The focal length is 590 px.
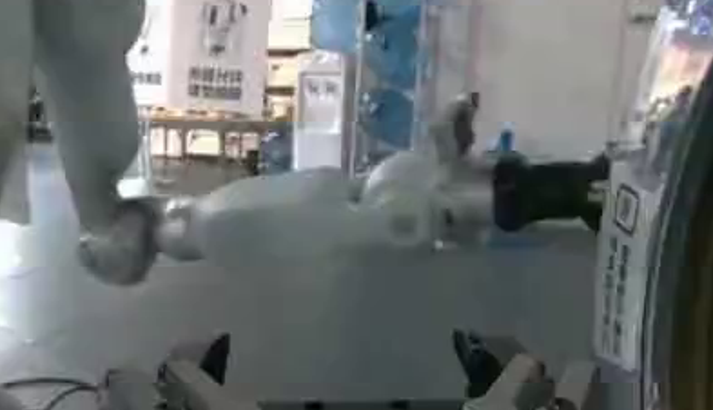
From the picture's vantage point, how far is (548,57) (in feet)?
10.122

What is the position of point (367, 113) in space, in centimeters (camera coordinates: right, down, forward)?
(5.3, -50.0, 324.9)

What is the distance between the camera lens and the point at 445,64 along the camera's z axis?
3.312 m

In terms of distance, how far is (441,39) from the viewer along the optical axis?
10.845ft

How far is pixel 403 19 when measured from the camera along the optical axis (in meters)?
3.138

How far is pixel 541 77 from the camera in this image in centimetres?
310.3

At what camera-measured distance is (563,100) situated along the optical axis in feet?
10.029

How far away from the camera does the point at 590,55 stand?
2.990 metres

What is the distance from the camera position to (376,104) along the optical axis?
3234 millimetres

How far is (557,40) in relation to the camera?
305.8 centimetres
